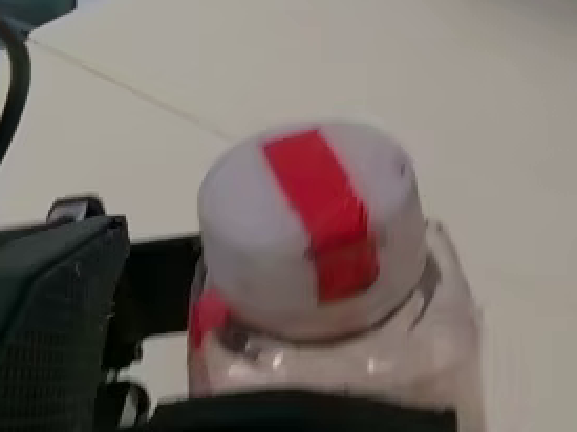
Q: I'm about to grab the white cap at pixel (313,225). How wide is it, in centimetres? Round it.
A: about 3cm
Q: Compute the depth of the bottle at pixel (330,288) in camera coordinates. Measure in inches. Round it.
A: about 5in
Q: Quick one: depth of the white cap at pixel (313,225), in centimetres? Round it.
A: about 12cm
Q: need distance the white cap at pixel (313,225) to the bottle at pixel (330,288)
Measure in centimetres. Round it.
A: about 1cm
